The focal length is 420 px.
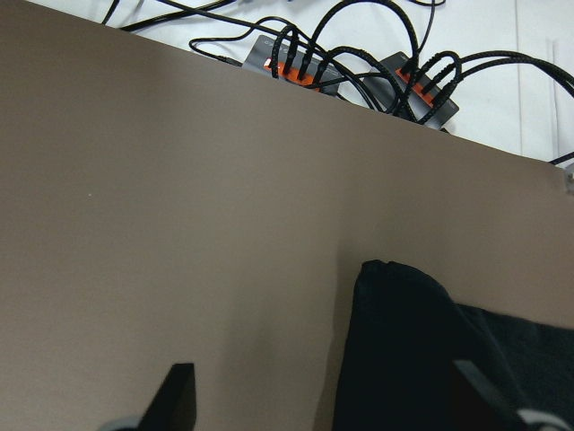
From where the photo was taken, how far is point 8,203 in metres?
0.259

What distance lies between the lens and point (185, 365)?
0.134 metres

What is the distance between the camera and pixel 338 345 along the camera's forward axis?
0.278 meters

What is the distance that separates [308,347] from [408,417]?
0.077 metres

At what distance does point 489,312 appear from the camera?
314 millimetres

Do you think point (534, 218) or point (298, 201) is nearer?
point (298, 201)

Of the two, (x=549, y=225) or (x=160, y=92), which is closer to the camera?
(x=160, y=92)

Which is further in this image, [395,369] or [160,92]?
[160,92]

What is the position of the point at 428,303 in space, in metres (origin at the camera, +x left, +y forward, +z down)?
(-0.098, 0.291, 0.059)

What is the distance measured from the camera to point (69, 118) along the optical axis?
287 mm

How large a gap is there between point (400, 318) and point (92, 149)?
240mm

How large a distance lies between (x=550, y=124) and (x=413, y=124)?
268 mm

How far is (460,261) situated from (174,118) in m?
0.244

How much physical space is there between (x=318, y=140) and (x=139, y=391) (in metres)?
0.216

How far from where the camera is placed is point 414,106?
1.405 ft

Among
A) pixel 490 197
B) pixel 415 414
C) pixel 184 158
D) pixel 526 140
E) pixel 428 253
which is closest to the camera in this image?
pixel 415 414

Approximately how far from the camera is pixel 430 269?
1.041ft

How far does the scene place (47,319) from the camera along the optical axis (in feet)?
0.792

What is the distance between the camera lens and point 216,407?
245 mm

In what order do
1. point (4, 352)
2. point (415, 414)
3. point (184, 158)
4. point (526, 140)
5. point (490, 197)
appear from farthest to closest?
1. point (526, 140)
2. point (490, 197)
3. point (184, 158)
4. point (415, 414)
5. point (4, 352)

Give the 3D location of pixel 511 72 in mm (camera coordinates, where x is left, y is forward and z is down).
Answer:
(-285, 529, -185)

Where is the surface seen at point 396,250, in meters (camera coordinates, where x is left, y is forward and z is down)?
(-0.083, 0.316, 0.024)

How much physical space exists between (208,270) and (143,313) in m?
0.048
